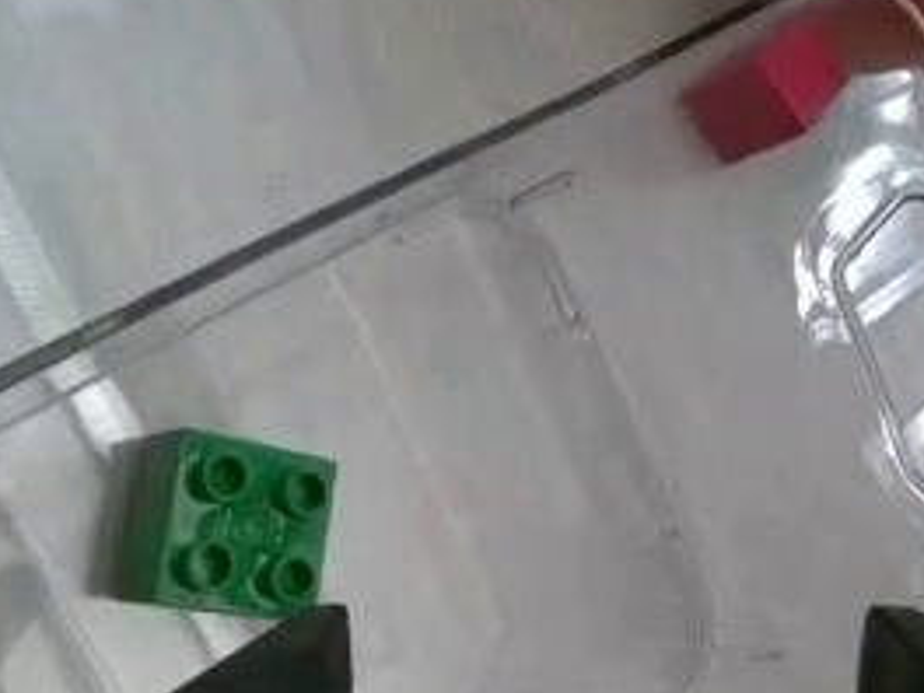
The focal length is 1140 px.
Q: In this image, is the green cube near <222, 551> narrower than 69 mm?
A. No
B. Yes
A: B
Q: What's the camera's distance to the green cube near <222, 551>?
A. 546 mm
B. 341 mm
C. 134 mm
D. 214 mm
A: D
